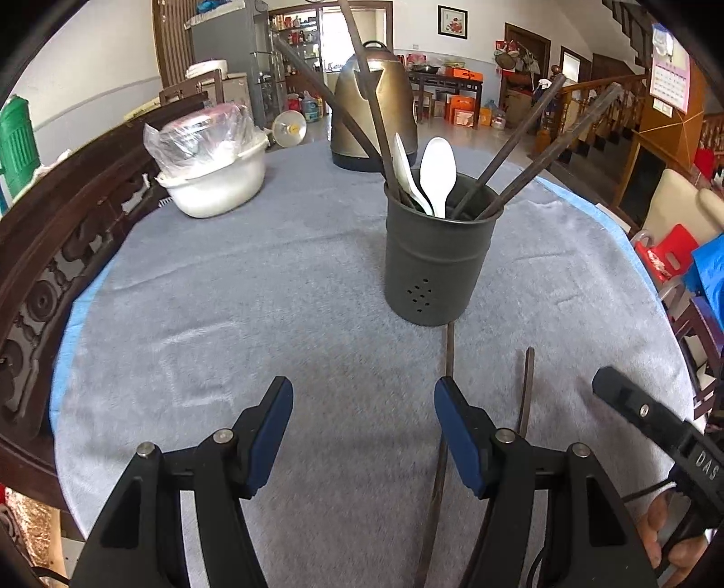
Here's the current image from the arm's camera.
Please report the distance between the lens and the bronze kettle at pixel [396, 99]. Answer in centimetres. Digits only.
33.3

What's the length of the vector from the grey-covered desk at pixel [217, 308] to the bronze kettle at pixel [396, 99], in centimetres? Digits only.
38.3

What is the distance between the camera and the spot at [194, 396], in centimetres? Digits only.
17.7

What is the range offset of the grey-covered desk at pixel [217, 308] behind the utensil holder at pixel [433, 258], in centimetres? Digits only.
6.7

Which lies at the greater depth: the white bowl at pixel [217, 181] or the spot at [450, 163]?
white bowl at pixel [217, 181]

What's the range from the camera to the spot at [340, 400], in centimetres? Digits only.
17.9

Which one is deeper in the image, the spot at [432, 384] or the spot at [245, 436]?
spot at [432, 384]

